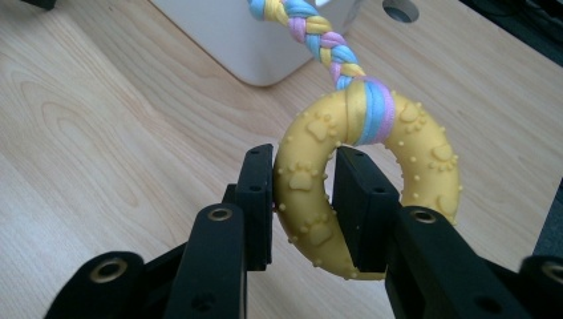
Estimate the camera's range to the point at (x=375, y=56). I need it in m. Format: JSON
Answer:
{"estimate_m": 0.325}
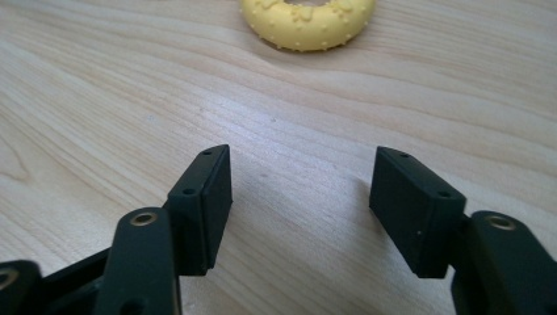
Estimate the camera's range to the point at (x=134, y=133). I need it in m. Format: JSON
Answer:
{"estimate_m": 0.125}
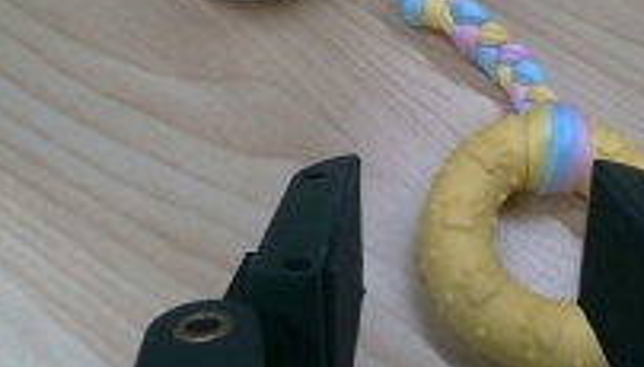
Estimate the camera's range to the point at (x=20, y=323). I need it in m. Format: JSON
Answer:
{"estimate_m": 0.183}
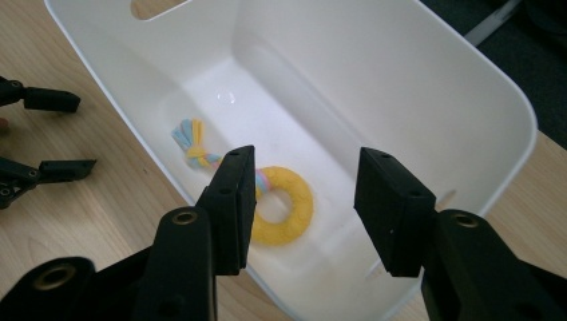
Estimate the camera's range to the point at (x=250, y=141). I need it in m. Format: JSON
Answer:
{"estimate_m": 0.297}
